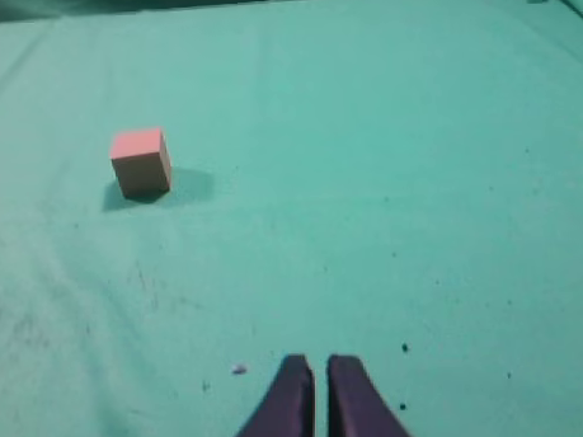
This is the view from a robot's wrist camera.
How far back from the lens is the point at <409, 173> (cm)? Close to 39.8 centimeters.
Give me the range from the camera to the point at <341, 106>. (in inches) The point at <341, 106> sits about 18.9 inches away.
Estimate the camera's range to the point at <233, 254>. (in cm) Somewhere near 35.6 centimeters.
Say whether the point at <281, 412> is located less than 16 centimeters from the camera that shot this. yes
